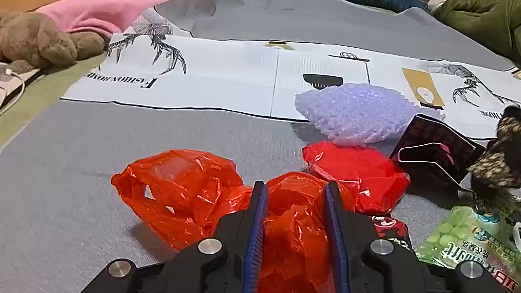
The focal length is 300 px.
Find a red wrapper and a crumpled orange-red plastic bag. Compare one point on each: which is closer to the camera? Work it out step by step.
Red wrapper: at (356, 168), depth: about 21.5 cm
Crumpled orange-red plastic bag: at (287, 265), depth: about 9.9 cm
Compare the depths: 9.9 < 21.5
Answer: crumpled orange-red plastic bag
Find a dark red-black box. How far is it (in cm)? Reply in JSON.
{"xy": [436, 148], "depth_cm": 22.5}
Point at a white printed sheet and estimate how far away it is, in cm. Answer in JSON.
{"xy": [224, 76], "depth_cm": 39.7}
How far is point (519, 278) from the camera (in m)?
0.146
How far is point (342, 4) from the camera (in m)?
0.966
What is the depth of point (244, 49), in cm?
47.3
